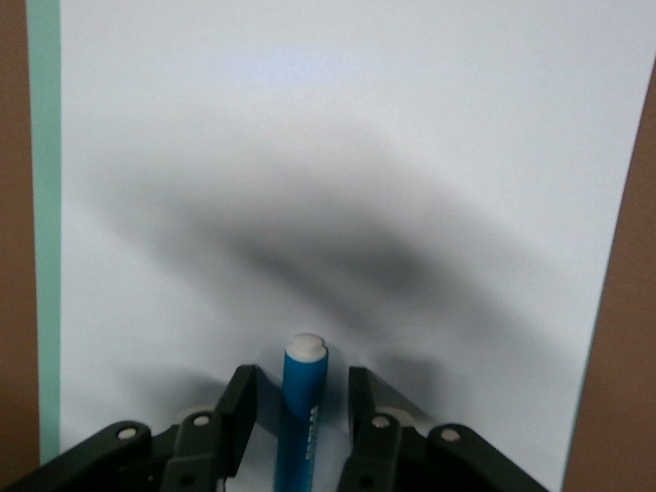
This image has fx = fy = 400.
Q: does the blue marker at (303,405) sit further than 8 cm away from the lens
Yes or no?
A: yes
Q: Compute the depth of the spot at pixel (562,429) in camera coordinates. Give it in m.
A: Depth: 0.156 m.
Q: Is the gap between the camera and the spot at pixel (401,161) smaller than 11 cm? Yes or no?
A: no
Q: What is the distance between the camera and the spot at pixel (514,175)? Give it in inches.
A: Approximately 5.6 in.
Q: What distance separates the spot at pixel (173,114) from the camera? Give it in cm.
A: 14.7 cm from the camera.
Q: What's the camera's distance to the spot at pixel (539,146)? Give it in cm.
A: 14.1 cm from the camera.
